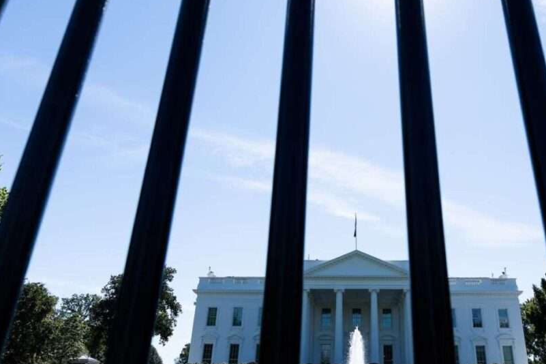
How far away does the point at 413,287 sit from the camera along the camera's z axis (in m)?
0.80

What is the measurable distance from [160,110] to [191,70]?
0.10 meters

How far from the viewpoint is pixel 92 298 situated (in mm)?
72872

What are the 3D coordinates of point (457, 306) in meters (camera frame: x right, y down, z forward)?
(18.74, 12.37, 54.63)

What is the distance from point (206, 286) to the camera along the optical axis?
59.6 m

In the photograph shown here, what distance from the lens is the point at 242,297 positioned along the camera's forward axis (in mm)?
59286

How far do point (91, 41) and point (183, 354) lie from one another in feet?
256

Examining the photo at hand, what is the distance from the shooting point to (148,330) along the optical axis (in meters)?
0.83

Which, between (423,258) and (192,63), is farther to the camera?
(192,63)

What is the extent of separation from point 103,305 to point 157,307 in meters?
64.0

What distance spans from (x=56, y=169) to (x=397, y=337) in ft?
196

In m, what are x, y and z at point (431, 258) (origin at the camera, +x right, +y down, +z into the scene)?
(0.25, 0.11, 0.83)

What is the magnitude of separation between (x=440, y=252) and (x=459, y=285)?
5763cm

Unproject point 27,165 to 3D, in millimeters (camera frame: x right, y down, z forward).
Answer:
(-385, -34, 947)

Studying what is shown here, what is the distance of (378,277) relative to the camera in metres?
53.9

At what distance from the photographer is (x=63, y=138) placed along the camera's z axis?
998mm

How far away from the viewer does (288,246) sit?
2.89 feet

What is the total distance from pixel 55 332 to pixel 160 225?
58345 millimetres

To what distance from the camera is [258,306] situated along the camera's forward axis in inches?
2301
